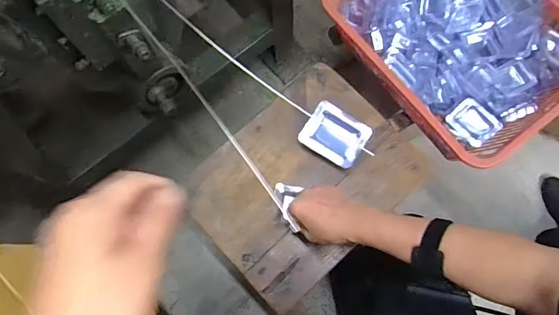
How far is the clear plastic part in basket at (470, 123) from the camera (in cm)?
85.1
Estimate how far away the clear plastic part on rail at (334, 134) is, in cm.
59.8
